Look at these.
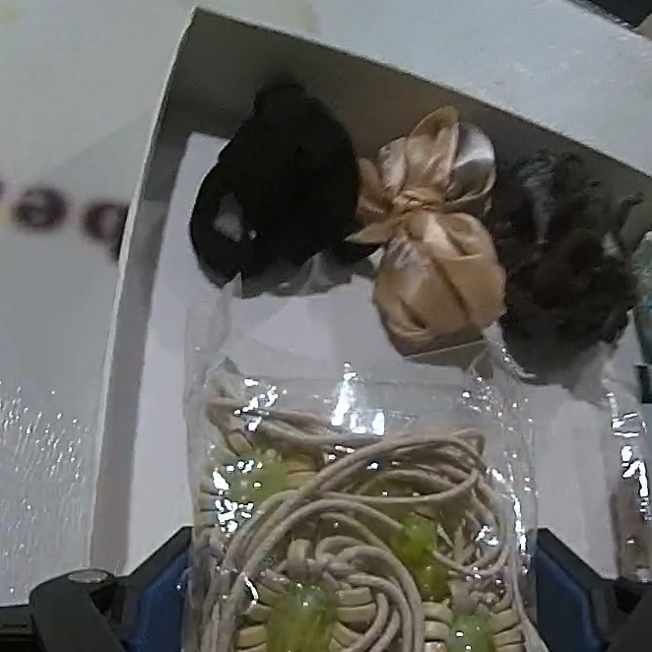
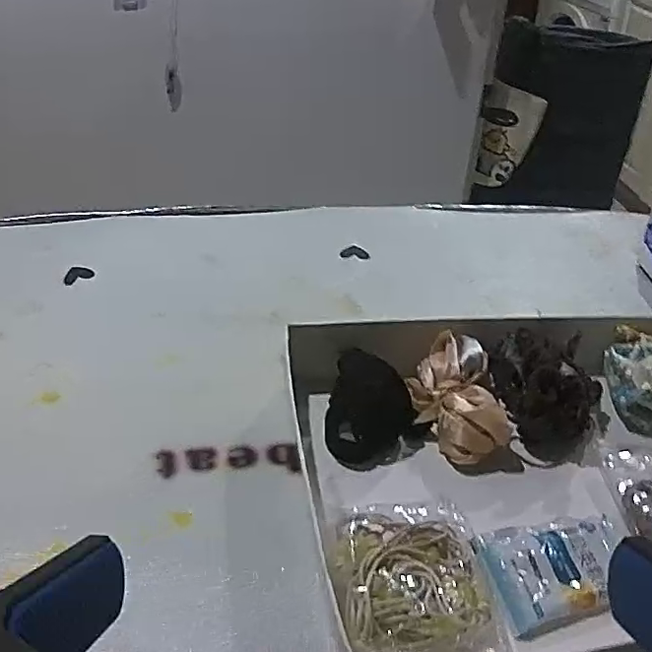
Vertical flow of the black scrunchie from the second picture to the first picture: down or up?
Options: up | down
up
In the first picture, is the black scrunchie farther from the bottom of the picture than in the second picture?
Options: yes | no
yes
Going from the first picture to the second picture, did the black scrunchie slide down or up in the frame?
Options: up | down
down
